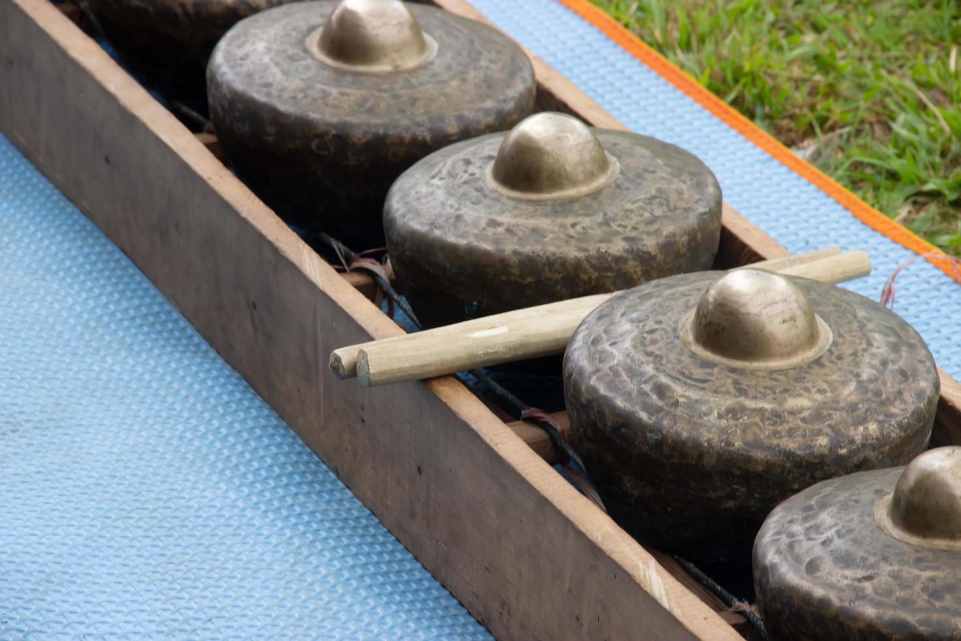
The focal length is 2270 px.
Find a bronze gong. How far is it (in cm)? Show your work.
Position in the image: (737, 401)
Edges: (570, 433), (933, 364)
Apparent size = √((933 − 570)² + (433 − 364)²) = 369 px
Actual size ≈ 19.5 cm
Distance from the camera = focal length × actual size / apparent size = 2270 × 19.5 / 369 = 120.0 cm
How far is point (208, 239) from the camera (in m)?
1.480
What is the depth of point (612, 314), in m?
1.253
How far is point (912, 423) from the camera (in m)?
1.189
